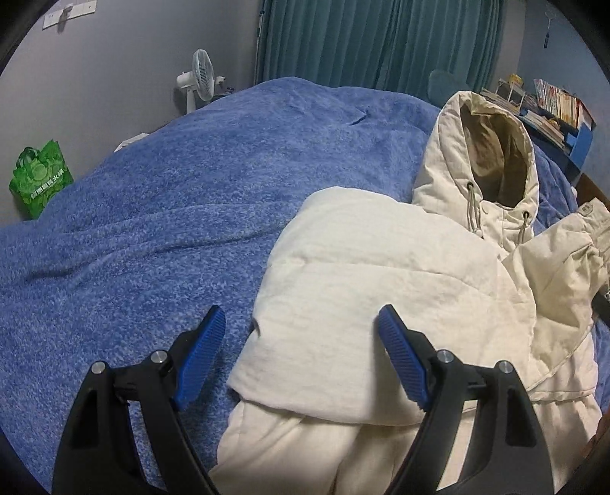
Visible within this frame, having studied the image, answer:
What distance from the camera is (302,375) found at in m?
0.105

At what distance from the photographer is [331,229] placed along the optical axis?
6.71 inches

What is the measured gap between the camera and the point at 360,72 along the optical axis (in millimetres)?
1678

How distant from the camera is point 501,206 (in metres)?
0.288

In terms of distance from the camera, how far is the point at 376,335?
4.51 inches

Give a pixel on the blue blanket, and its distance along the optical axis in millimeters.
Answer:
(151, 229), 216 millimeters

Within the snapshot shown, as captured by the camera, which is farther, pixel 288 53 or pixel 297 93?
pixel 288 53

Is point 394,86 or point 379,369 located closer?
point 379,369

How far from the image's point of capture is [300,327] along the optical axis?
4.74 inches

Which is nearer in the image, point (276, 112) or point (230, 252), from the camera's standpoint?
point (230, 252)

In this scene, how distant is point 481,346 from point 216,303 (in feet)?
0.622

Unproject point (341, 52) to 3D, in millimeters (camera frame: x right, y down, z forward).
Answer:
(353, -1801, 1571)

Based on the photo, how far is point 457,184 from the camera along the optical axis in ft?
0.906

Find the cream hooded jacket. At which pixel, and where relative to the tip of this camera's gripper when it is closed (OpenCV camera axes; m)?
(381, 275), offset (0.048, -0.019, 0.007)

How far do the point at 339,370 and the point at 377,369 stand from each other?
0.019m

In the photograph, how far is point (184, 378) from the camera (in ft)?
0.207

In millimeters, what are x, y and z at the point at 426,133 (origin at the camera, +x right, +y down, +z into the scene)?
(392, -370, 612)

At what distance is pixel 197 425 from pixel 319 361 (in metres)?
0.089

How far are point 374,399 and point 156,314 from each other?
15.4cm

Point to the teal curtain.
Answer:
(381, 39)
